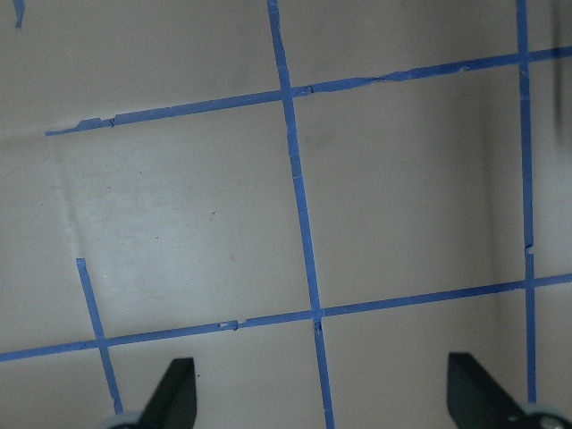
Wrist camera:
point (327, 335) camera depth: 47.0 cm
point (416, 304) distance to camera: 46.3 cm
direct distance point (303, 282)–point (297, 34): 25.7 cm
